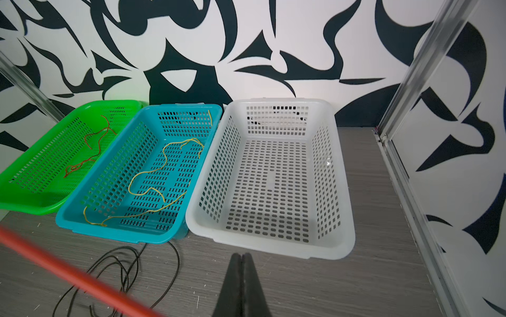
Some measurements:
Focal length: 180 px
1. Say the depth of the white basket at pixel <269, 201>. [centimetres]
40.4
2. Quick check: width of the white basket at pixel <269, 201>, in centimetres?
26.5
3. The blue basket at pixel <162, 124> from the green basket at pixel <35, 189>, distance, in centimetres?
36.8
